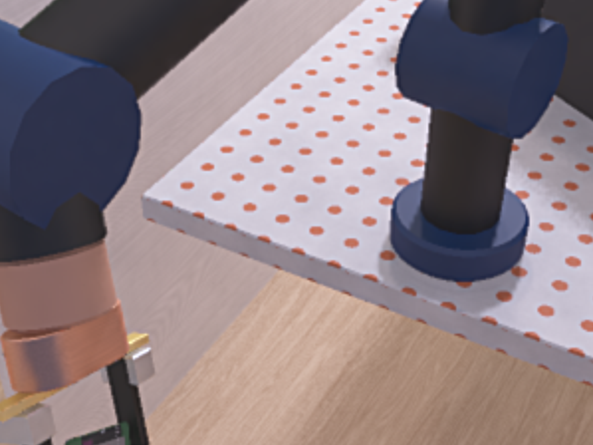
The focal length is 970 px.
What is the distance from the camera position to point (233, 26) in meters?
1.479

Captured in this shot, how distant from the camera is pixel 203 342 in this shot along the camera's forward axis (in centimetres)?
172.0

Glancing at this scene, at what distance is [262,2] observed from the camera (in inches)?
60.53

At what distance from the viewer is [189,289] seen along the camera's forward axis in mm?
1611

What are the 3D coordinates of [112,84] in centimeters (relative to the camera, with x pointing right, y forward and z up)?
(-9.4, 49.4, 7.0)

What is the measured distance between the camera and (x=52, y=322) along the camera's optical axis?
504 mm

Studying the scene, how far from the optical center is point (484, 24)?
70.7 cm

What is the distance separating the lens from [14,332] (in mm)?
518

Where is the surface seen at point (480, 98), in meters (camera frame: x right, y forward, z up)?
(0.133, 0.714, 0.090)

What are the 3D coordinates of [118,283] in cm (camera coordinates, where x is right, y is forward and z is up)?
(-26.2, 140.9, -8.9)

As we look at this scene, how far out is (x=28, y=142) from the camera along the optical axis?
0.463m

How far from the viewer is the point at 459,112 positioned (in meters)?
0.741
